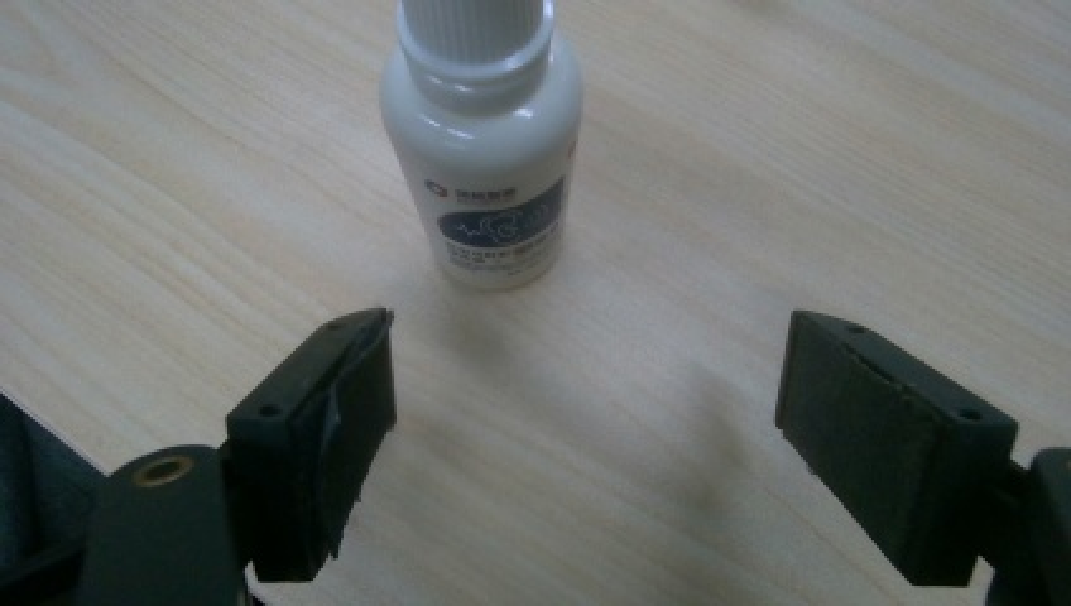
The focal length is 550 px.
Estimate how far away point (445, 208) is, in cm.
8.8
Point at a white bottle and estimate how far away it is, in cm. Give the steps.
Location: (486, 152)
Edge pixels: (392, 143), (577, 143)
Size in the image = 577 - 392 = 185 px
Physical size ≈ 2.7 cm
Depth = focal length · physical size / size in the image = 550 · 2.7 / 185 = 8.0 cm
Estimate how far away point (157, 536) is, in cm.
5.1
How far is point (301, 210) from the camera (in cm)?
13.0
